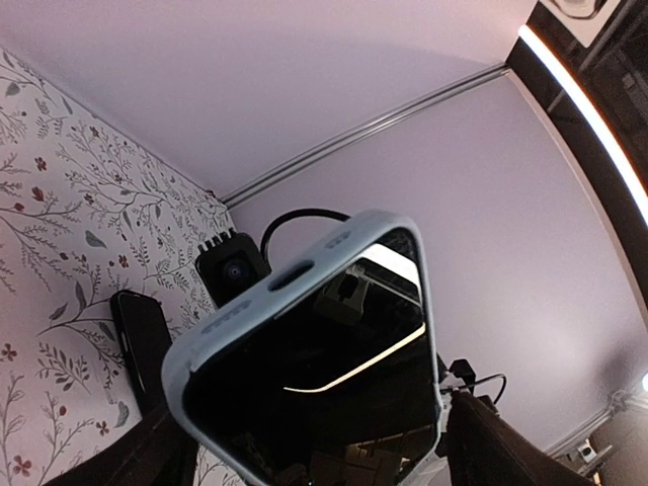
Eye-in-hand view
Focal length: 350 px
From the lens, the spot at [390, 174] is about 88.5 centimetres away.
The spot at [499, 367] has a depth from the camera of 75.3 centimetres.
The segment joining the spot at [468, 435] and the spot at [499, 367] has a length of 84.0 centimetres.
A string stretched from the spot at [352, 297] to the spot at [258, 64] would measure 54.7 centimetres.
Seen from the camera, of the spot at [258, 64] and the spot at [352, 297] the further one is the spot at [258, 64].
The distance between the camera and the spot at [343, 370] comes out to 8.5 centimetres.
The camera is separated from the spot at [541, 104] by 229.3 centimetres.
The distance between the lens and the spot at [468, 435] is 7.5 centimetres.
